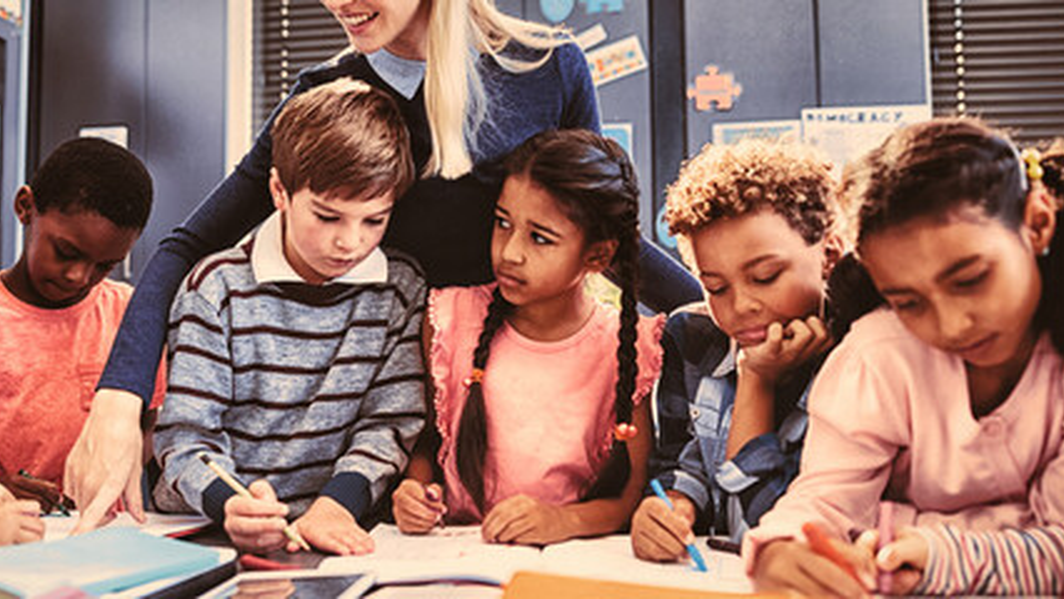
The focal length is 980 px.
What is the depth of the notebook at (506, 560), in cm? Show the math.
Endpoints: (322, 560), (742, 574)
True span ≈ 36.4 cm
Span in the image = √((742 − 322)² + (574 − 560)²) = 420 px
Distance from the camera = focal length × true span ÷ span in the image = 980 × 36.4 ÷ 420 = 84.9 cm
